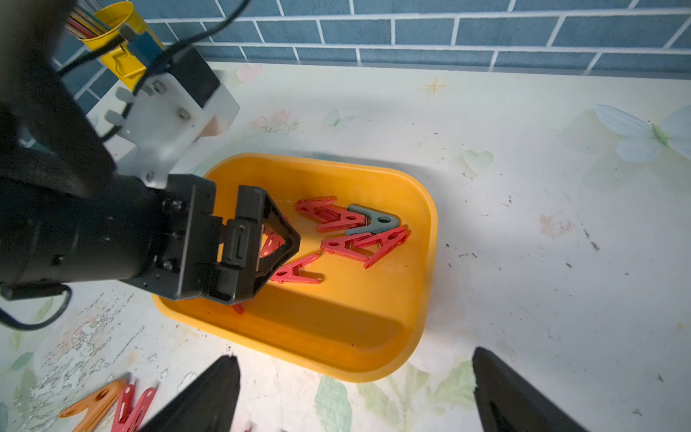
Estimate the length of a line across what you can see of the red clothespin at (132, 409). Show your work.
Real size: about 3.0 cm
Edges: (117, 402), (144, 415)
Size in the image = sqrt((144 - 117)^2 + (415 - 402)^2) = 30 px
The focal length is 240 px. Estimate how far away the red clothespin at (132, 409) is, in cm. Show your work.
Depth = focal length * real size / size in the image = 240 * 3.0 / 30 = 24.0 cm
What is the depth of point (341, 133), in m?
0.352
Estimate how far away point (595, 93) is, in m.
0.313
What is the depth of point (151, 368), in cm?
25.3
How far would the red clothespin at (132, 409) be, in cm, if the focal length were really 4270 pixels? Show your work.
Depth = focal length * real size / size in the image = 4270 * 3.0 / 30 = 427.0 cm
